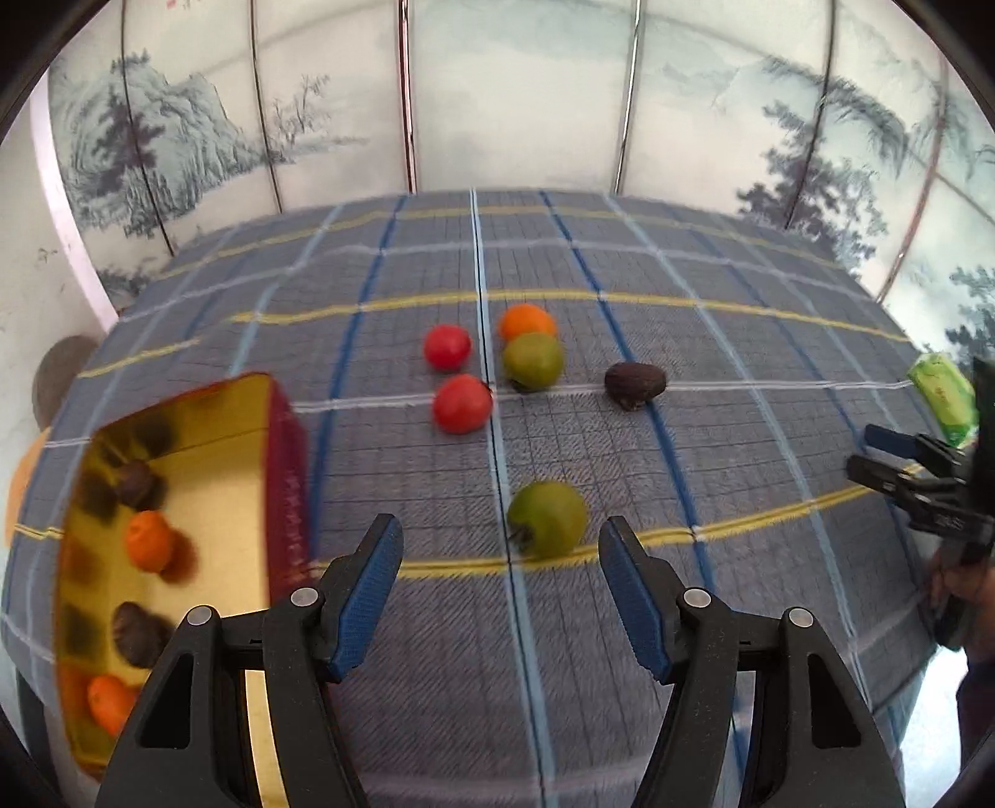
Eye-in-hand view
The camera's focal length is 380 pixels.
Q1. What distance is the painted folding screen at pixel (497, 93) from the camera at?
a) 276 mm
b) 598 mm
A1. b)

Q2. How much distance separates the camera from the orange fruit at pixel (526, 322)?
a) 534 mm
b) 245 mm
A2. b)

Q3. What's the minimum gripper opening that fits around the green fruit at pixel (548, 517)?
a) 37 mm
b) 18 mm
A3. a)

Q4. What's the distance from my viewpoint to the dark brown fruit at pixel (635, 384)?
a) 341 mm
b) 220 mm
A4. b)

